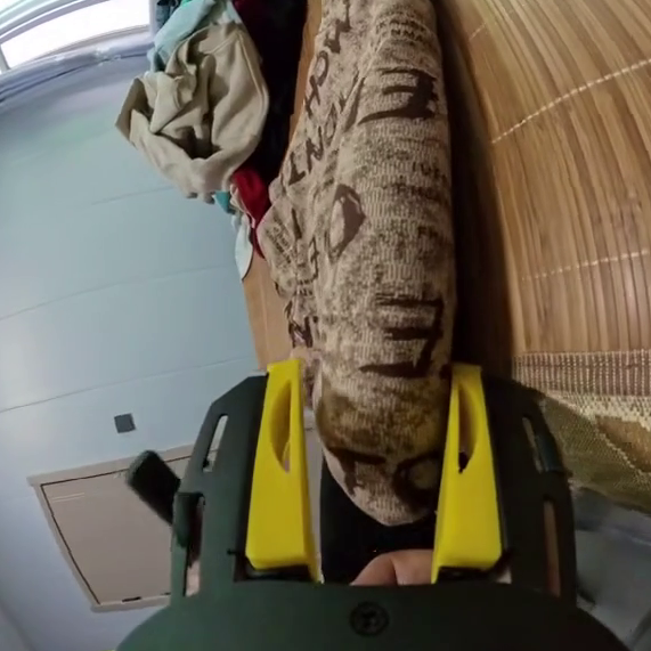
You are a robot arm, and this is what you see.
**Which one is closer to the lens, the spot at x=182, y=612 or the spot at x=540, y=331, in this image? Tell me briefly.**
Closer: the spot at x=182, y=612

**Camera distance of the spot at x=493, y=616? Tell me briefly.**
3 centimetres or so.

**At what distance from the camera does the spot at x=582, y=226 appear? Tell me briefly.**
10 centimetres from the camera.

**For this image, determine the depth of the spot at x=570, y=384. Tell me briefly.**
Around 11 centimetres.

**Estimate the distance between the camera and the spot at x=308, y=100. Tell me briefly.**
It's 26 centimetres away.

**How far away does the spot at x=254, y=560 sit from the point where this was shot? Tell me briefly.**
Depth: 5 centimetres.

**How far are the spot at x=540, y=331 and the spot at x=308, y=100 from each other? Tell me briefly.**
Estimated: 27 centimetres.

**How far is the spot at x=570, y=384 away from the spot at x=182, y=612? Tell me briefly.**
Straight line: 15 centimetres.

